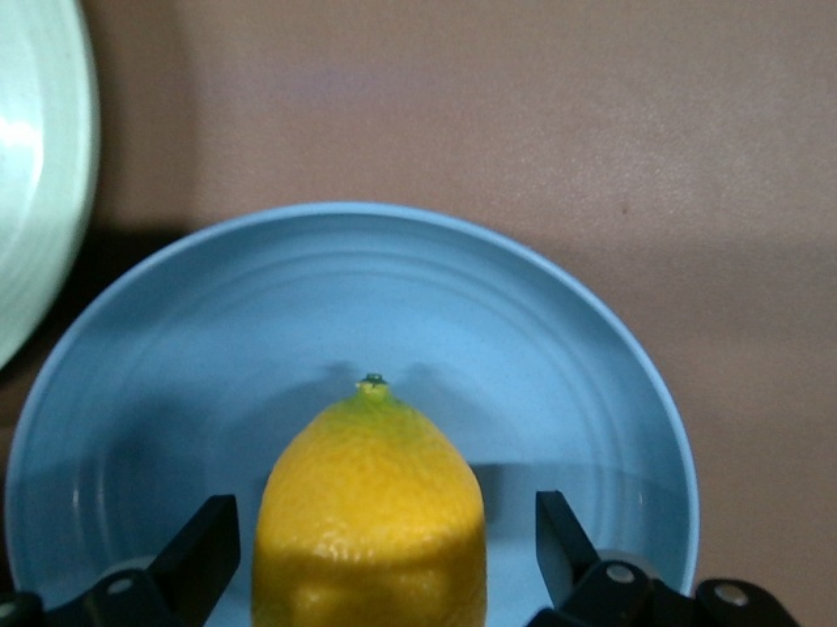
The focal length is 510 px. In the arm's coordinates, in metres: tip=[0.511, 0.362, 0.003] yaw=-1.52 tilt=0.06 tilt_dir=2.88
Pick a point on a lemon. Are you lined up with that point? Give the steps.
Lemon: pixel (373, 511)
Spot straight below the gripper: (389, 493)
Gap right in the image ≈ 0.000 m
Gap up in the image ≈ 0.028 m (measured parallel to the ground, though from here the point appears below the landing spot)
Image right, in the arm's axes = (cos(yaw), sin(yaw)) = (cos(-1.52), sin(-1.52)) = (0.051, -0.999)
Image up, in the arm's axes = (-sin(yaw), cos(yaw)) = (0.999, 0.051)
Move = gap right × image right + gap up × image up = 0.000 × (0.051, -0.999) + 0.028 × (0.999, 0.051) = (0.028, 0.001) m
New position = tip + move = (0.511, 0.362) + (0.028, 0.001) = (0.539, 0.363) m
Distance to move = √(0.028² + 0.001²) = 0.028 m
Lined up (within 0.02 m)? 0.028 ≥ 0.02, so no
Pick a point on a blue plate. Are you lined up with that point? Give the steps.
Blue plate: pixel (522, 328)
Spot straight below the gripper: (389, 493)
Gap right in the image ≈ 0.040 m
Gap up in the image ≈ 0.058 m
Image right, in the arm's axes = (cos(yaw), sin(yaw)) = (cos(-1.52), sin(-1.52)) = (0.051, -0.999)
Image up, in the arm's axes = (-sin(yaw), cos(yaw)) = (0.999, 0.051)
Move = gap right × image right + gap up × image up = 0.040 × (0.051, -0.999) + 0.058 × (0.999, 0.051) = (0.060, -0.037) m
New position = tip + move = (0.511, 0.362) + (0.060, -0.037) = (0.571, 0.325) m
Distance to move = √(0.060² + (-0.037)²) = 0.070 m
Lined up (within 0.02 m)? 0.070 ≥ 0.02, so no
